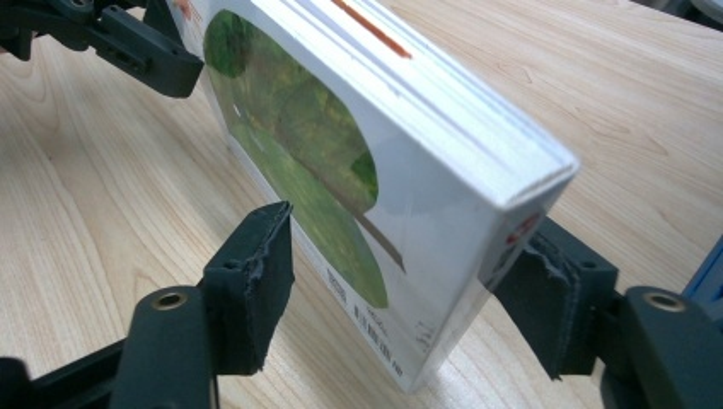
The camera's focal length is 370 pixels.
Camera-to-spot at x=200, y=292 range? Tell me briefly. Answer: Looks like 6.7 cm.
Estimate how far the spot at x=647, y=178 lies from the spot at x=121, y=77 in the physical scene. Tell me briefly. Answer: It's about 36.6 cm.
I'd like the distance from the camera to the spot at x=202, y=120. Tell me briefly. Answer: Maybe 25.0 cm.
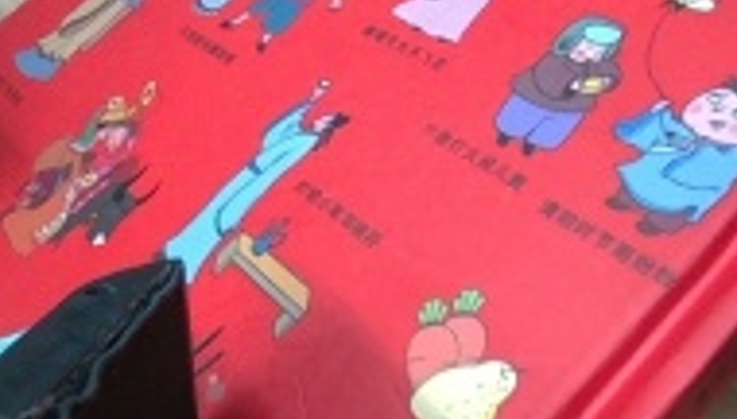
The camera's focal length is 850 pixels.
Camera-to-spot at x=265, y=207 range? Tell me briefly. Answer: Looks like 11.8 cm.
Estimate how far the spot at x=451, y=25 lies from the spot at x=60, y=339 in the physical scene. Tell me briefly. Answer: It's about 7.7 cm.
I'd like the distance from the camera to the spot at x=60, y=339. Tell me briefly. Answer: Maybe 7.5 cm.
